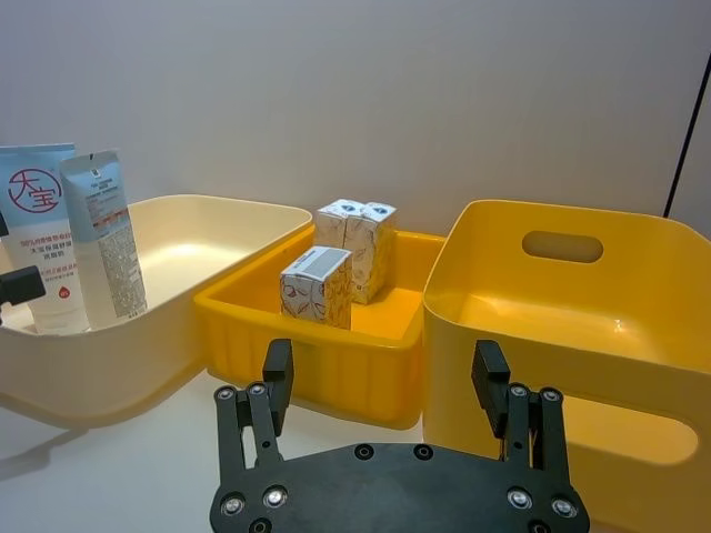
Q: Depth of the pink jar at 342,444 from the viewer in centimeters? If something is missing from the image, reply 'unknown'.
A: unknown
